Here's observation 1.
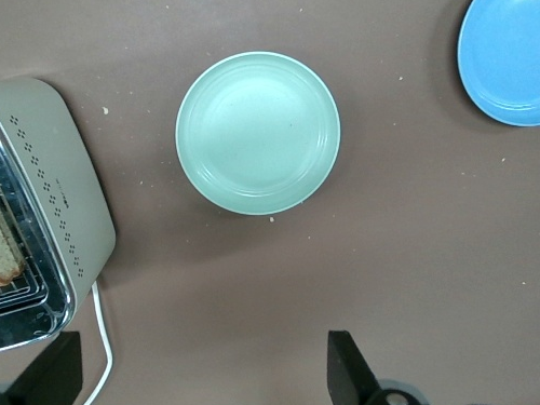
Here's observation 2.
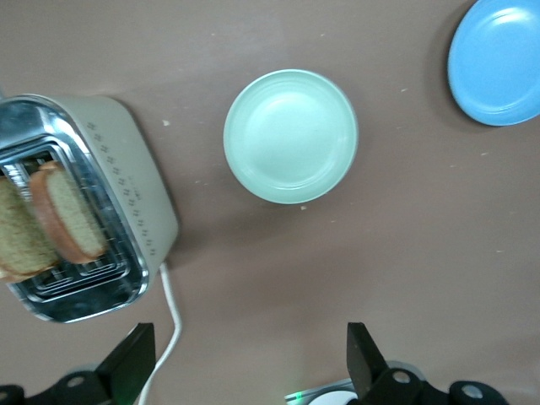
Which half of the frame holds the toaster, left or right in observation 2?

Left.

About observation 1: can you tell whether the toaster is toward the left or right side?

Left.

